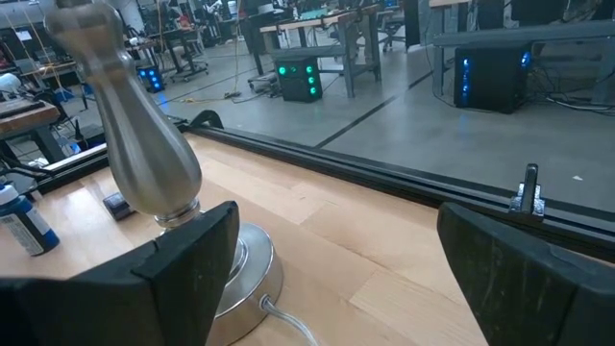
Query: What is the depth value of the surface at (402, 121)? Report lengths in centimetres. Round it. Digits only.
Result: 224
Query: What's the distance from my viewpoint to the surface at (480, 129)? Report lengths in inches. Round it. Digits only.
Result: 77
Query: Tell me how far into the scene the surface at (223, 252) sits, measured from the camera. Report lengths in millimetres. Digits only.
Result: 91
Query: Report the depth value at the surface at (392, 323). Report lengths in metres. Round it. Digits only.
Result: 0.23
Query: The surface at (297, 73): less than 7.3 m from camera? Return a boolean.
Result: true
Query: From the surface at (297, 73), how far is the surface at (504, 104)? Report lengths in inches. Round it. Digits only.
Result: 69
